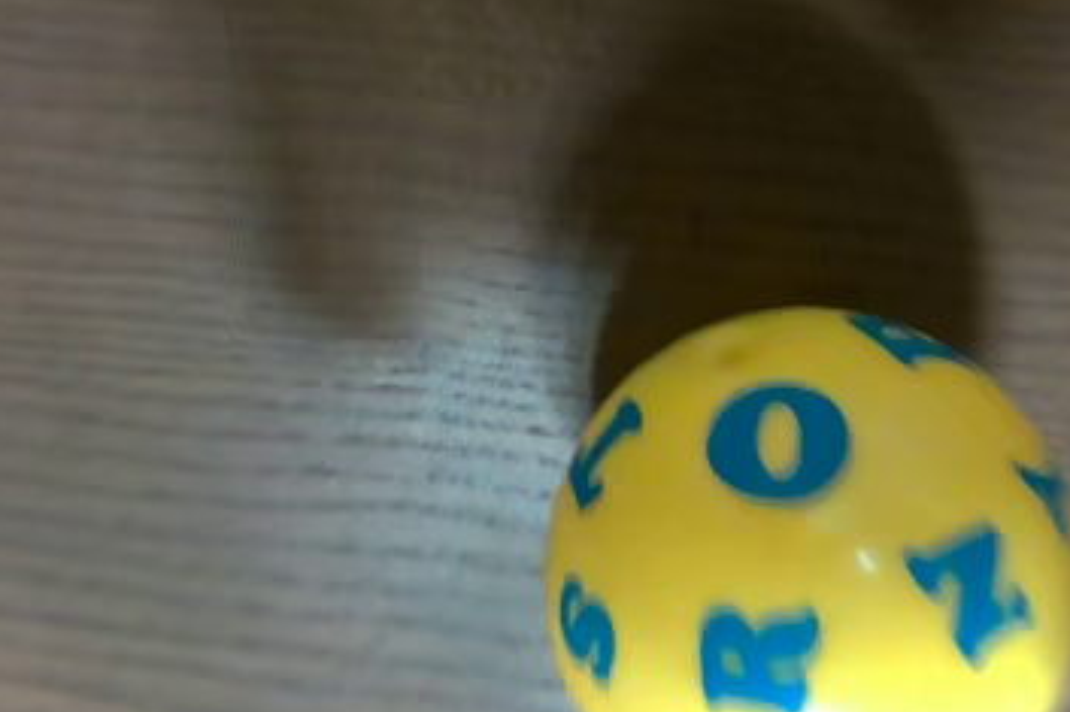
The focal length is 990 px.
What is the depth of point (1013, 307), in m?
0.145
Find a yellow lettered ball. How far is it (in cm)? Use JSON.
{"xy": [816, 580], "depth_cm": 9.4}
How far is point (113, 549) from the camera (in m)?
0.161
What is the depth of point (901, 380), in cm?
10.2
